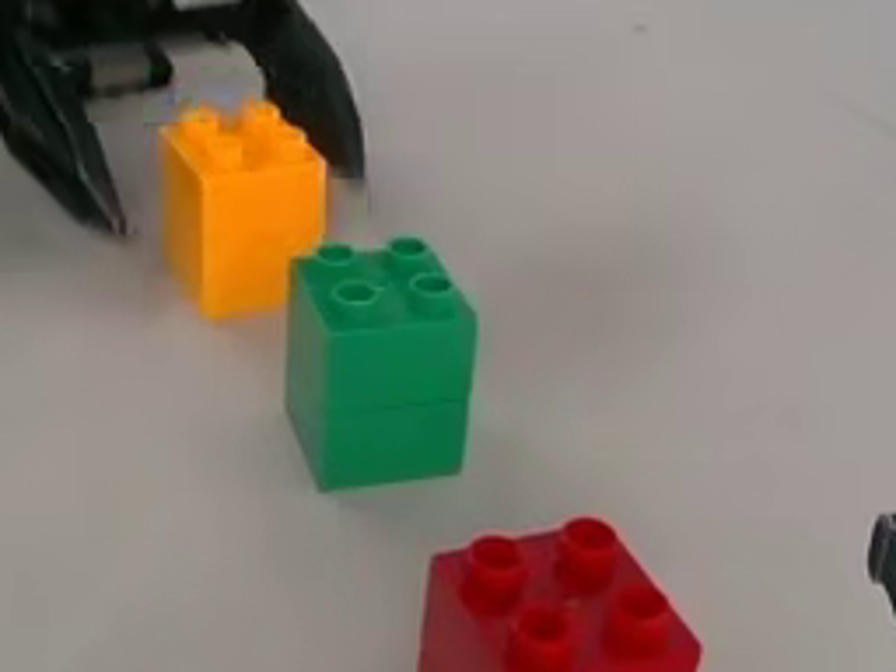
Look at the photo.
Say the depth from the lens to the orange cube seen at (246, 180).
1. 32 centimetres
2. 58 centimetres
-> 1.
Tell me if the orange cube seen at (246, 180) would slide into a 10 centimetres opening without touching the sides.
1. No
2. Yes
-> 2.
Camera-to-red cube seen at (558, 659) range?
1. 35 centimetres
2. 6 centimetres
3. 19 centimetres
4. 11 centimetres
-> 3.
